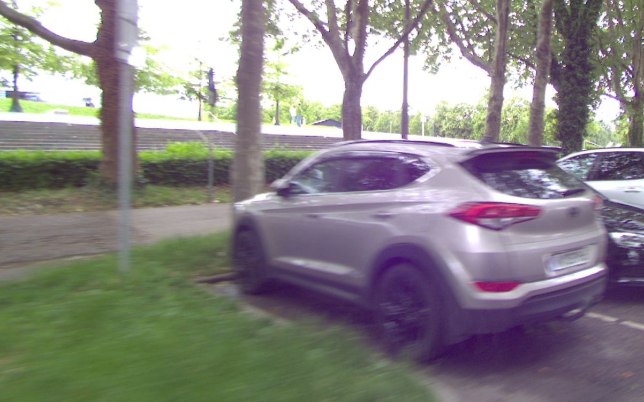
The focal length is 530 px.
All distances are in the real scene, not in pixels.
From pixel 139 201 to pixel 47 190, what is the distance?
209 centimetres

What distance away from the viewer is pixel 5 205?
461 inches

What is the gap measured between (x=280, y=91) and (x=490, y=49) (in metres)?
27.8

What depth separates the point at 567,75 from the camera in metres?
24.5

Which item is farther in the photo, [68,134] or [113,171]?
[68,134]

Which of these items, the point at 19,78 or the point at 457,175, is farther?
the point at 19,78

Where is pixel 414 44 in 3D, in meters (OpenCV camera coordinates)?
(4.11, -6.70, 22.83)

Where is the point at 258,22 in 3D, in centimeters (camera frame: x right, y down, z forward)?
(-85, -233, 720)

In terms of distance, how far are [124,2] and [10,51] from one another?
27.5m

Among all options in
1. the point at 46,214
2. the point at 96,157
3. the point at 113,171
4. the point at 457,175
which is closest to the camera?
the point at 457,175

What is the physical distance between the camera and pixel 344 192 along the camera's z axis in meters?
4.76

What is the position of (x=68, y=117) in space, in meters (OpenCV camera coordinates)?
(-12.42, -4.06, 27.80)

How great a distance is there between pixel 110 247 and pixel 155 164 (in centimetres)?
696

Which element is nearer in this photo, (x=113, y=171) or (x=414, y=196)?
(x=414, y=196)

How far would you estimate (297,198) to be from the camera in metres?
5.34

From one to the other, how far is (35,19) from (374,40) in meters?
15.0

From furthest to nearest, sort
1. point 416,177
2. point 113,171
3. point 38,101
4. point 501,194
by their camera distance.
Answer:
point 38,101, point 113,171, point 416,177, point 501,194

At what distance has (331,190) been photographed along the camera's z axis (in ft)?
16.5

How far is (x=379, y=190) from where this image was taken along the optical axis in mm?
4380

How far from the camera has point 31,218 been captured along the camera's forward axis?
10.7m

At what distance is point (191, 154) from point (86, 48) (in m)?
3.81

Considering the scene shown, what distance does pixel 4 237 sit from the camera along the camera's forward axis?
9.11 m

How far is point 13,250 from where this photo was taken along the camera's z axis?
8260mm
